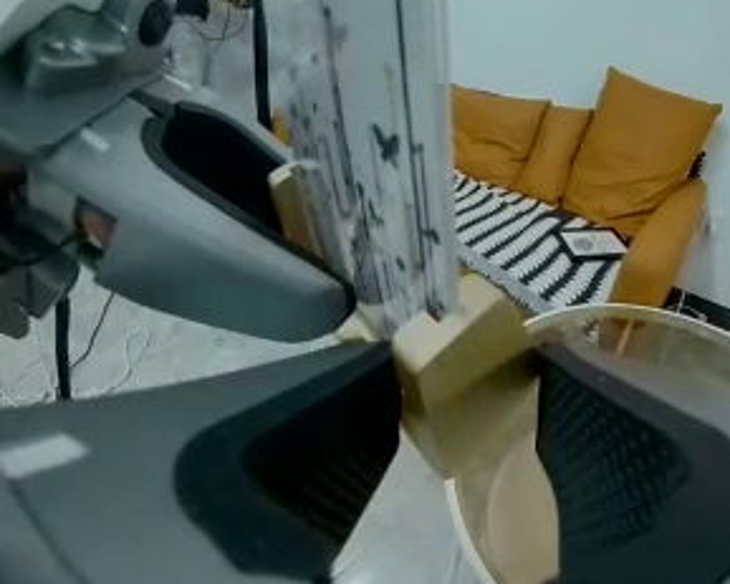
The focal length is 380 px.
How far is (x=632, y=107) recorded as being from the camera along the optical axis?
86.6 cm

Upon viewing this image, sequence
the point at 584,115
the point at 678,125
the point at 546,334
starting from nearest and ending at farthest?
1. the point at 546,334
2. the point at 678,125
3. the point at 584,115

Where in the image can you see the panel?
(370, 77)

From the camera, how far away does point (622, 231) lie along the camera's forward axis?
93.3 centimetres

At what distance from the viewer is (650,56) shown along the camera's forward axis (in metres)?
0.799

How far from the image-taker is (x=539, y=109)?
3.632 feet

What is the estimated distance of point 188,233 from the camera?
0.104 meters

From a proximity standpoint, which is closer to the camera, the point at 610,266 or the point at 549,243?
the point at 610,266

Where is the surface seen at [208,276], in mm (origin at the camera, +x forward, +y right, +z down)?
(111, -44, -3)

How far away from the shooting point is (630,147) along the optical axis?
2.903ft

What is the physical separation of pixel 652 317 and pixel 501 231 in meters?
0.484

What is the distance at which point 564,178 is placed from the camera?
42.56 inches

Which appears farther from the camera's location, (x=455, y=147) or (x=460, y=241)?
(x=455, y=147)

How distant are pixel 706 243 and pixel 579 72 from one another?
0.759 m

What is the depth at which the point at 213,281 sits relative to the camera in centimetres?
11.3

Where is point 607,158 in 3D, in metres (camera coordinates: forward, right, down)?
(0.945, 0.728, -0.372)

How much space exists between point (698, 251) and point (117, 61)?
1.473 metres
